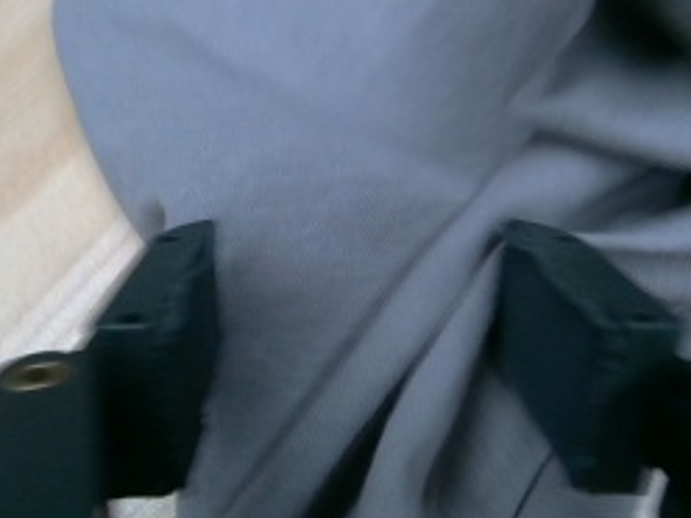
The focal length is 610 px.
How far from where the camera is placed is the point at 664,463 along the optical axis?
0.239 feet

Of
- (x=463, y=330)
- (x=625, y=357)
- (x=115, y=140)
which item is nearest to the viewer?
(x=625, y=357)

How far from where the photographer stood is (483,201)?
10.6 centimetres

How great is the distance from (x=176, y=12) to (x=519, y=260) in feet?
0.309

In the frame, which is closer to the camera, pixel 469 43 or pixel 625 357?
pixel 625 357

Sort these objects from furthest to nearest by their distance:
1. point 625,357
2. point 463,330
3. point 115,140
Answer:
point 115,140 → point 463,330 → point 625,357

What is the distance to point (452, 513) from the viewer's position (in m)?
0.092

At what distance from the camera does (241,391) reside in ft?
0.318

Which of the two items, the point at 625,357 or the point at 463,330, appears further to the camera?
the point at 463,330

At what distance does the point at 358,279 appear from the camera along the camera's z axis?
0.336 ft

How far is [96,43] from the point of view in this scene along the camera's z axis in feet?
0.449

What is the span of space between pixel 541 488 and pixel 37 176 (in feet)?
0.408

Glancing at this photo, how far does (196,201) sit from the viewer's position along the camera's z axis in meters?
0.110

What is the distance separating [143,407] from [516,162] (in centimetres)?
7.5

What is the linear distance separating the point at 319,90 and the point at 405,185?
2.8 centimetres

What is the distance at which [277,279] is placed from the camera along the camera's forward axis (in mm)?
103

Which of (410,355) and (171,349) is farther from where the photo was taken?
(410,355)

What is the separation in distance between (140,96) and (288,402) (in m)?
0.074

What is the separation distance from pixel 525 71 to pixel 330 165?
39 millimetres

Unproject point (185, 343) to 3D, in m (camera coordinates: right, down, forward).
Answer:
(-0.021, 0.011, 0.078)

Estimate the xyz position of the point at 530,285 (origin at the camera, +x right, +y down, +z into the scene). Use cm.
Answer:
(2.7, 0.4, 8.8)

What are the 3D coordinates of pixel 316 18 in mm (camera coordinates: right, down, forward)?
(-6, -49, 126)

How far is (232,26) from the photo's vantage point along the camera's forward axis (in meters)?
0.129
